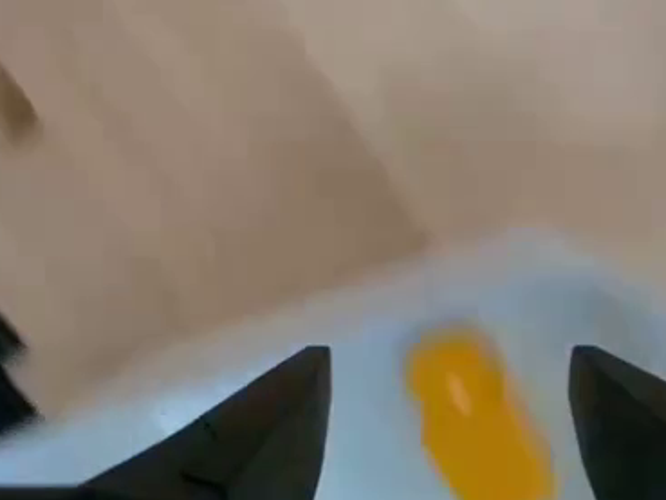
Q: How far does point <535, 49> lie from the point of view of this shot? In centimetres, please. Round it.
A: 17 centimetres
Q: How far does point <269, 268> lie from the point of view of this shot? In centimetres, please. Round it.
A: 21 centimetres
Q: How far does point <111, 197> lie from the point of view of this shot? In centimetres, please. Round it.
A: 22 centimetres
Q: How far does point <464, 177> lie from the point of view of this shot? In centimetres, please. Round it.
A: 19 centimetres
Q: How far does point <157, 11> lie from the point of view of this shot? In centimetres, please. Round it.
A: 20 centimetres
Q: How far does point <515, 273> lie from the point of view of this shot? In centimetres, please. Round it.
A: 19 centimetres
